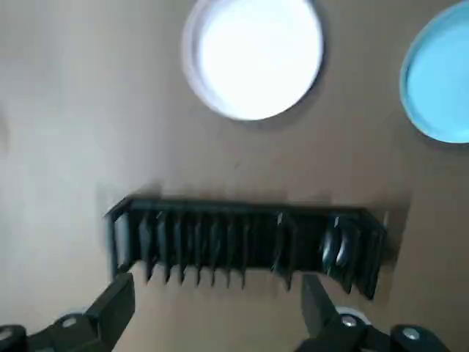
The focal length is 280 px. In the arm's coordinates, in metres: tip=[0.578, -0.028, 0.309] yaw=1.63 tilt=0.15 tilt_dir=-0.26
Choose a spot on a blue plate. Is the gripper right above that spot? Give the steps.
Blue plate: at (435, 66)
Spot straight below the gripper: (239, 163)
Gap right in the image ≈ 0.279 m
Gap up in the image ≈ 0.141 m
Image right, in the arm's axes = (cos(yaw), sin(yaw)) = (cos(1.63), sin(1.63)) = (-0.059, 0.998)
Image up, in the arm's axes = (-sin(yaw), cos(yaw)) = (-0.998, -0.059)
Move = gap right × image right + gap up × image up = 0.279 × (-0.059, 0.998) + 0.141 × (-0.998, -0.059) = (-0.157, 0.270) m
Goal = tip + move = (0.578, -0.028) + (-0.157, 0.270) = (0.421, 0.242) m
Distance to move = √((-0.157)² + 0.270²) = 0.312 m
Lined up (within 0.02 m)? 0.312 ≥ 0.02, so no
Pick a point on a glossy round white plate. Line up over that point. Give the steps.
Glossy round white plate: at (253, 51)
Spot straight below the gripper: (239, 163)
Gap right in the image ≈ 0.021 m
Gap up in the image ≈ 0.164 m
Image right, in the arm's axes = (cos(yaw), sin(yaw)) = (cos(1.63), sin(1.63)) = (-0.059, 0.998)
Image up, in the arm's axes = (-sin(yaw), cos(yaw)) = (-0.998, -0.059)
Move = gap right × image right + gap up × image up = 0.021 × (-0.059, 0.998) + 0.164 × (-0.998, -0.059) = (-0.165, 0.011) m
Goal = tip + move = (0.578, -0.028) + (-0.165, 0.011) = (0.413, -0.017) m
Distance to move = √((-0.165)² + 0.011²) = 0.165 m
Lined up before moving (within 0.02 m)? 0.165 ≥ 0.02, so no
